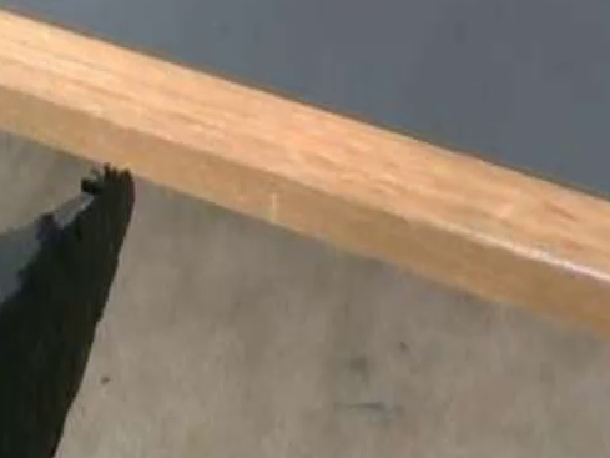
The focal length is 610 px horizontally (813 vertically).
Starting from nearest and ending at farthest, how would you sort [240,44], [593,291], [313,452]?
[593,291]
[240,44]
[313,452]

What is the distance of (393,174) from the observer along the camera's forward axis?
0.763 ft

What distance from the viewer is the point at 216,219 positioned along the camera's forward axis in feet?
3.87

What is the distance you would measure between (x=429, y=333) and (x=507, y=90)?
82.3cm

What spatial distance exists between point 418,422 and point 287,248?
1.104 ft

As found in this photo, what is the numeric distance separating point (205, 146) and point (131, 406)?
2.799 feet

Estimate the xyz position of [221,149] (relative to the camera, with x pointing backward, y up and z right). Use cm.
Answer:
(-24.5, 2.4, -3.3)

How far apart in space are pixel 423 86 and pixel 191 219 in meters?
0.97

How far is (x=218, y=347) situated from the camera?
1.06 m

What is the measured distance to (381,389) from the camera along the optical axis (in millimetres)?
1004

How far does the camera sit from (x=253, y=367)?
3.410 ft

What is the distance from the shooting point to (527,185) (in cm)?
22.6

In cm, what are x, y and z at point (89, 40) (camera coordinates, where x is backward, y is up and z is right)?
(-27.5, 6.3, -9.7)

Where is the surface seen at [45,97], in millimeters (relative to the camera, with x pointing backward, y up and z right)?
(-264, 42, -111)

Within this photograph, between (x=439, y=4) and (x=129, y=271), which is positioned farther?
(x=129, y=271)

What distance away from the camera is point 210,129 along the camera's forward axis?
0.25 m

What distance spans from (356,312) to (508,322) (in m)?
0.26

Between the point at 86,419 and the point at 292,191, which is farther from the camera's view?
the point at 86,419

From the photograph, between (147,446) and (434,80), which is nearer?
(434,80)

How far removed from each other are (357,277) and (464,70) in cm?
85.3

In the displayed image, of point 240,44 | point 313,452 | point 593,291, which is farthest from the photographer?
point 313,452

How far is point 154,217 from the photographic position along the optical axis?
1.19 metres

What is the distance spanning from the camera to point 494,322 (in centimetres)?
104.1
